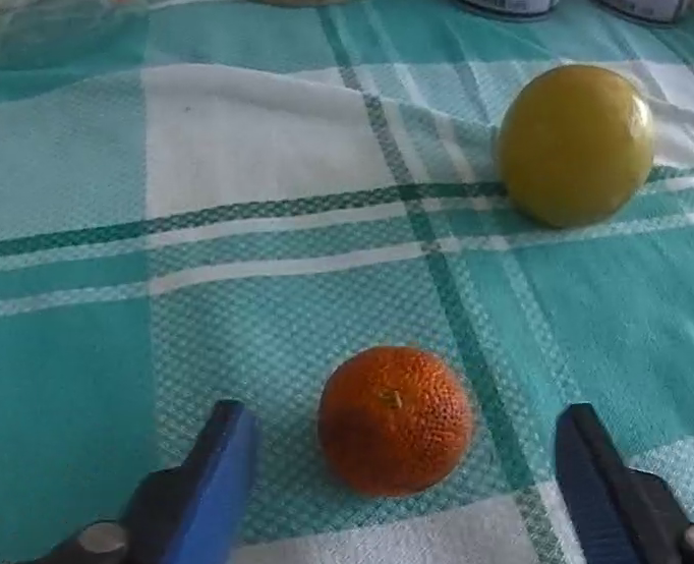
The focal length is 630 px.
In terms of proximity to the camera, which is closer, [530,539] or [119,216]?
[530,539]

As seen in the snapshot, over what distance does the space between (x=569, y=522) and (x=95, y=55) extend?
0.242m

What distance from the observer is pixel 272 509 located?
13.1 cm

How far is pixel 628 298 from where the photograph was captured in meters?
0.173

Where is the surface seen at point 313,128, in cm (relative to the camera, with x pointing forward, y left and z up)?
(21.2, 1.2, 5.2)

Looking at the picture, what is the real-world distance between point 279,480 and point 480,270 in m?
0.082

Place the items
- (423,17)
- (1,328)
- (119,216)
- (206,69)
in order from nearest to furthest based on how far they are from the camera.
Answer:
(1,328) < (119,216) < (206,69) < (423,17)

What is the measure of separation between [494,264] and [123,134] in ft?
0.434

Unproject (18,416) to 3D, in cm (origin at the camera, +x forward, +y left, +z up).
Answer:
(14.0, 8.3, -3.4)

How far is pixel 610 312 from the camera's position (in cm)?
16.9

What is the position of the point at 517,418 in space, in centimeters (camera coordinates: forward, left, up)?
(14.7, -4.1, -3.4)

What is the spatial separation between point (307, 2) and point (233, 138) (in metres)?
0.102

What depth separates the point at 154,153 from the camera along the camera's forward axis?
0.201 m

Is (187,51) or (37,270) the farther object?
(187,51)

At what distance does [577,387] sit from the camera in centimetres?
15.3

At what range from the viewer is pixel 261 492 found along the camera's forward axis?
13.3 centimetres

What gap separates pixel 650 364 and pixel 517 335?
0.039 m

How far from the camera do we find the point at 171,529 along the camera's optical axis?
8.0cm

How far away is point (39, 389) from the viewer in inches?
5.73

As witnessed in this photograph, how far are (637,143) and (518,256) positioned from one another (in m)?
0.049

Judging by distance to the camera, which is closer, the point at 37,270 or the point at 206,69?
the point at 37,270

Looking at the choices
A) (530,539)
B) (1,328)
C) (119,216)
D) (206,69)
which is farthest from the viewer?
(206,69)

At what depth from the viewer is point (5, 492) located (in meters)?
0.127
